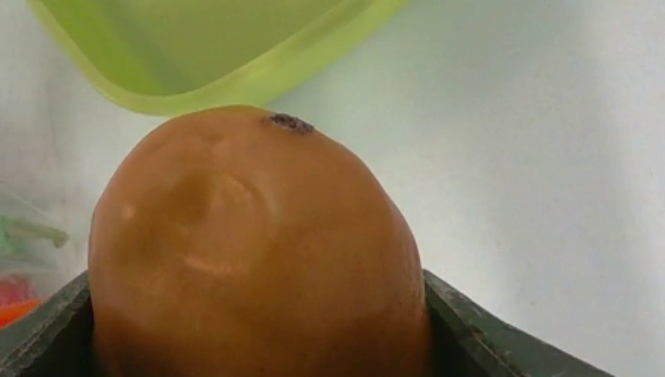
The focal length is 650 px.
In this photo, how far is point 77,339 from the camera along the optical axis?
0.105 m

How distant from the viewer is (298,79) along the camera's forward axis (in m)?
0.380

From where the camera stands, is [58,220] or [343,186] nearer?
[343,186]

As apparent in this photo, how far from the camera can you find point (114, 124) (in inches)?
16.26

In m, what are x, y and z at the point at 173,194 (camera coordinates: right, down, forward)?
(-0.025, 0.001, 0.099)

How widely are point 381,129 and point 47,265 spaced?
0.222m

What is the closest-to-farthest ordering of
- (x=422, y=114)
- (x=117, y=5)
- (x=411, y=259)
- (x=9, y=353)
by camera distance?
1. (x=9, y=353)
2. (x=411, y=259)
3. (x=422, y=114)
4. (x=117, y=5)

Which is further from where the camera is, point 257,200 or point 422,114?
point 422,114

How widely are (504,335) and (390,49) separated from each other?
0.318 metres

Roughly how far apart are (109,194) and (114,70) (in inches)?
11.24

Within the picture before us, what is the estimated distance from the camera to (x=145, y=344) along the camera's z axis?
0.099 metres

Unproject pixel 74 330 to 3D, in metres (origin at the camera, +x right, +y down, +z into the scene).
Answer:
(-0.043, 0.024, 0.104)

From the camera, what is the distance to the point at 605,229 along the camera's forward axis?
0.354m

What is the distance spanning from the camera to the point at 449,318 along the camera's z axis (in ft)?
0.370

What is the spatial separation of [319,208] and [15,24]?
43.4 centimetres

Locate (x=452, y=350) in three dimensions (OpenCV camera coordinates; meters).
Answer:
(0.019, 0.027, 0.108)

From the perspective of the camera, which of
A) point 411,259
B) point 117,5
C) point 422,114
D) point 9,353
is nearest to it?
point 9,353

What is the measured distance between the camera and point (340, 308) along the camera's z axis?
0.098 m

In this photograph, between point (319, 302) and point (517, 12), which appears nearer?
point (319, 302)

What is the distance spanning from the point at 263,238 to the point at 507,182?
11.54 inches

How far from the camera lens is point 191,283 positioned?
95 millimetres

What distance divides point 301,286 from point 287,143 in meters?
0.024

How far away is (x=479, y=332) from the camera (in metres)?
0.104
